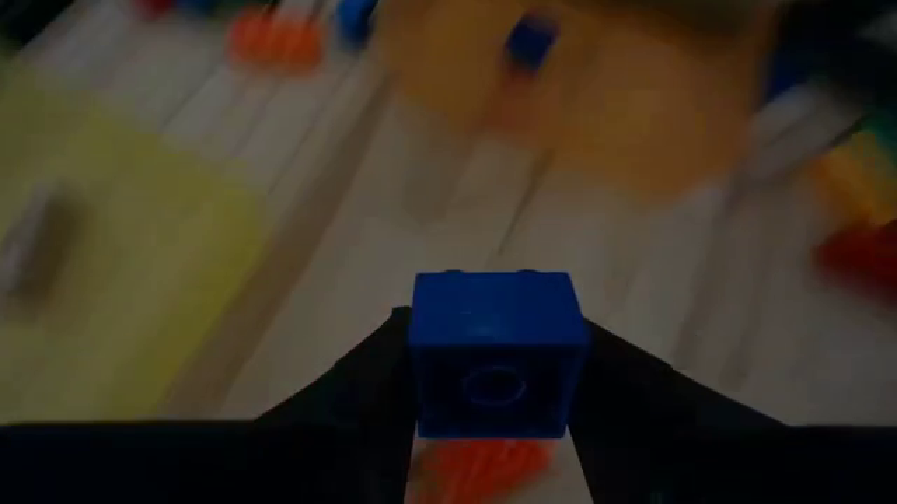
**Question:** Hey, how wide's the small blue brick seen at (499, 331)? In centimeters, please. A rough figure will do.
**Answer:** Just about 3 cm.

**Question:** Depth to the small blue brick seen at (499, 331), please. In centimeters, please. A rough figure will do.
**Answer:** It's about 8 cm away.

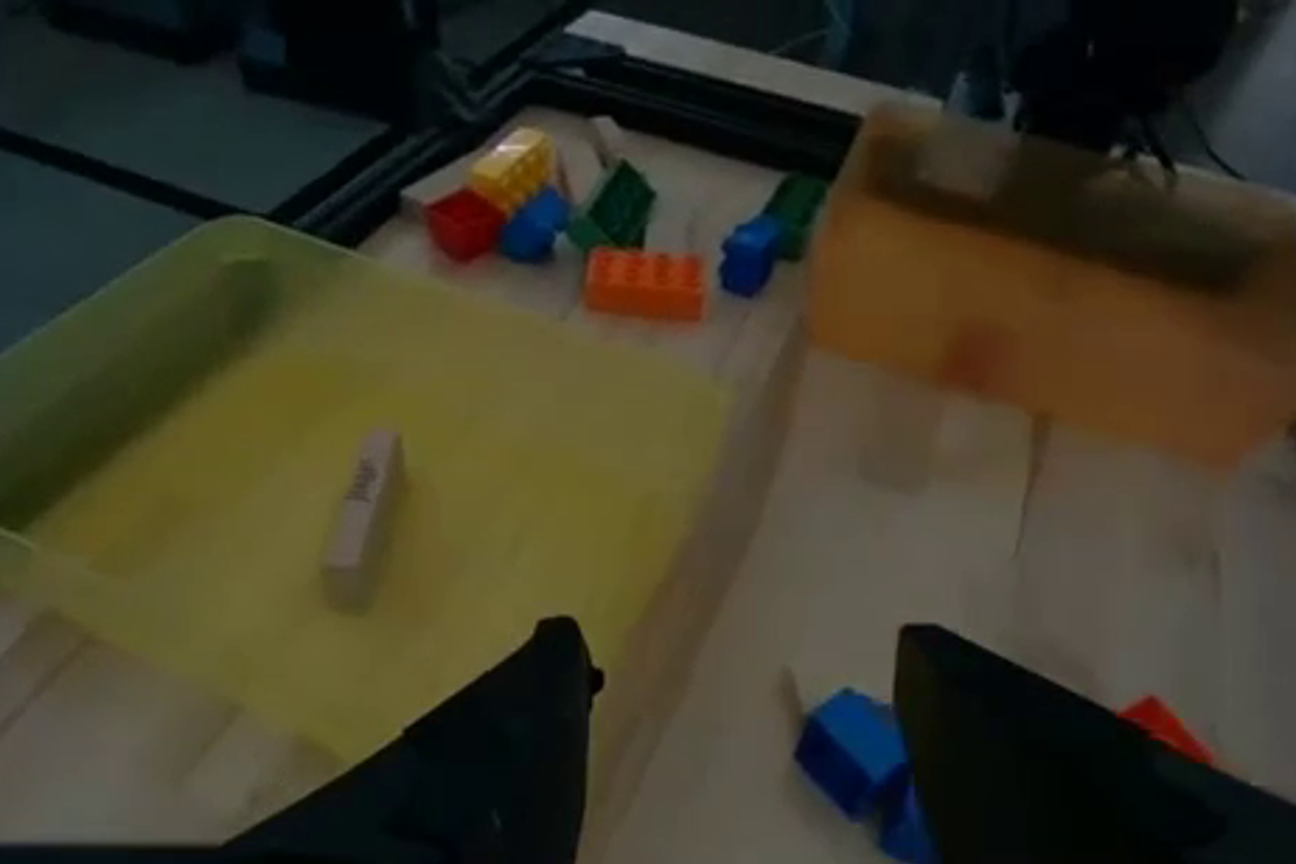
**Question:** Hey, how wide's the yellow tray? In centimeters, please. A rough figure will do.
**Answer:** Just about 26 cm.

**Question:** Depth to the small blue brick seen at (851, 744), please. In centimeters, please. A rough figure will do.
**Answer:** It's about 30 cm away.

